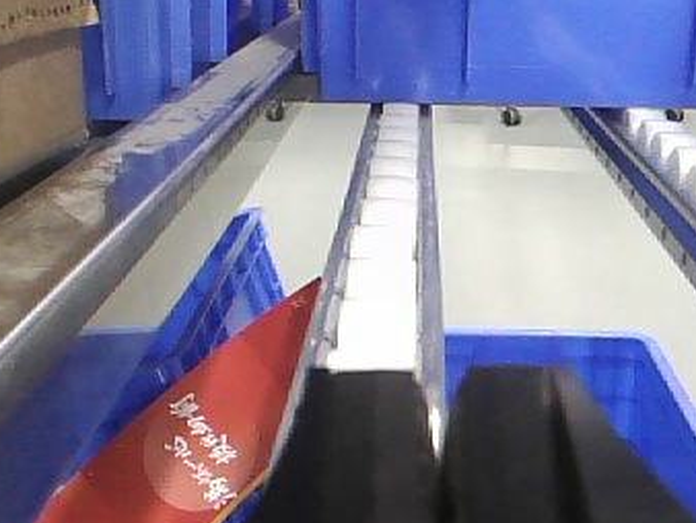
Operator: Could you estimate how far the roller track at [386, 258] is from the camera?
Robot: 35.3 centimeters.
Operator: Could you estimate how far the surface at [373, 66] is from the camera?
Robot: 60.9 centimeters.
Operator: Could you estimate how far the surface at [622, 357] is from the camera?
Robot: 106.3 centimeters.
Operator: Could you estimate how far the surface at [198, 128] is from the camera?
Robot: 41.3 centimeters.
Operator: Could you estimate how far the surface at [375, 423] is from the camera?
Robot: 10.0 centimeters.
